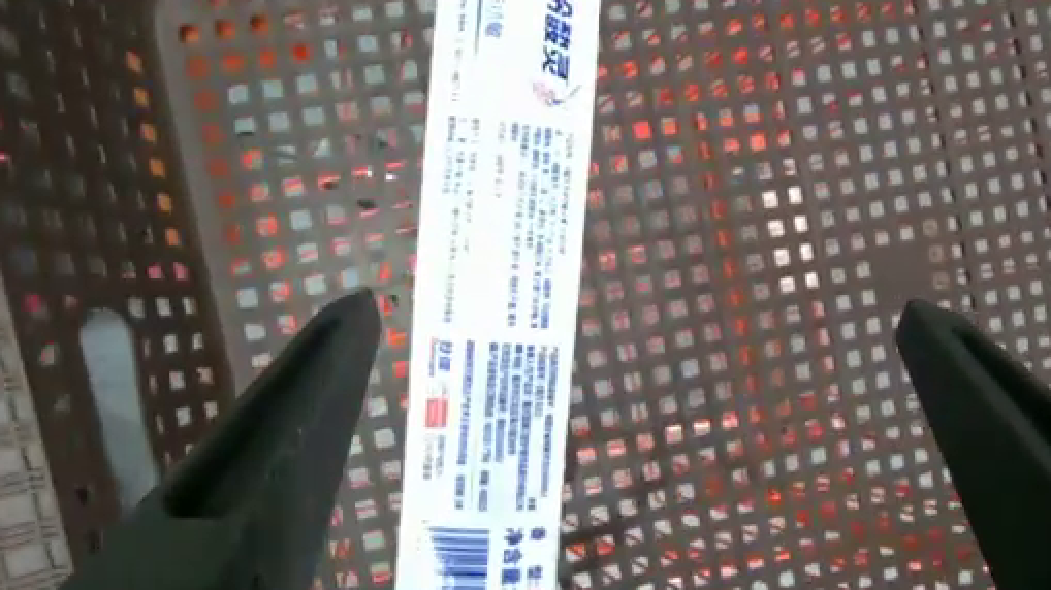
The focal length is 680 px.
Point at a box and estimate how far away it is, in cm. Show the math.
Pixel: (492, 316)
Edge pixels: (413, 319), (574, 330)
Span in pixels = √((574 - 413)² + (330 - 319)²) = 161 px
Physical span ≈ 4.1 cm
Distance from the camera = focal length · physical span / span in pixels = 680 · 4.1 / 161 = 17.3 cm
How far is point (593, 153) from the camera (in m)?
0.24
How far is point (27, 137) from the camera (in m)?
0.16
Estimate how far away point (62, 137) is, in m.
0.17
